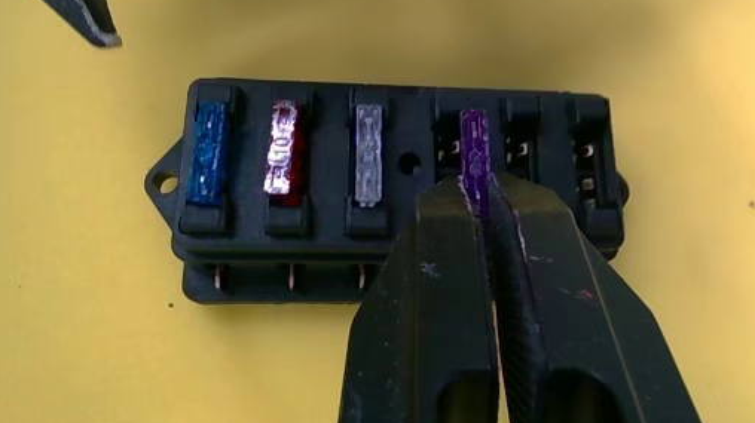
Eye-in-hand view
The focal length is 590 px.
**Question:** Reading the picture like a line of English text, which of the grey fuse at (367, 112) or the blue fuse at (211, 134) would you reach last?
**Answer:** The grey fuse.

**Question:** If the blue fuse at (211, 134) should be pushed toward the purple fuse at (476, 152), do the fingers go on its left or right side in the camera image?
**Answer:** Left.

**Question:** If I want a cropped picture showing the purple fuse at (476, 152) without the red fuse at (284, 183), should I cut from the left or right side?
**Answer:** Left.

